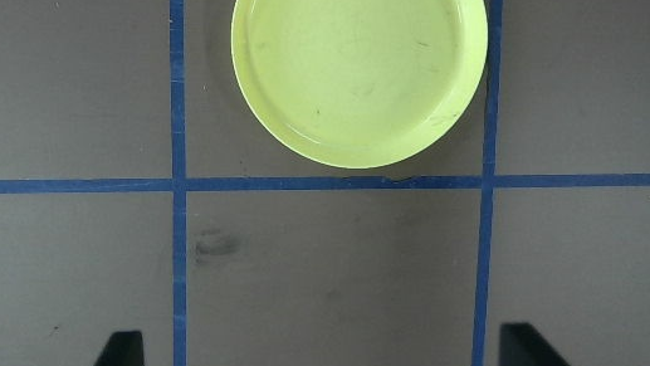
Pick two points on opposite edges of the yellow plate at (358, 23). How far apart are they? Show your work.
Physical span ~ 18.7 cm
Edge pixels: (231, 37), (485, 37)
Span in the image = 485 - 231 = 254 px
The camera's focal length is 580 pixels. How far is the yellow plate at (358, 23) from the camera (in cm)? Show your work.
Distance = focal length * physical span / span in the image = 580 * 18.7 / 254 = 42.7 cm
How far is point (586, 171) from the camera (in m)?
0.462
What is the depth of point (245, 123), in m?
0.435
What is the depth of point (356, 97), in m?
0.436
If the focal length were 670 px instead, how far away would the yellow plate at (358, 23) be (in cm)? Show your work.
Distance = focal length * physical span / span in the image = 670 * 18.7 / 254 = 49.3 cm
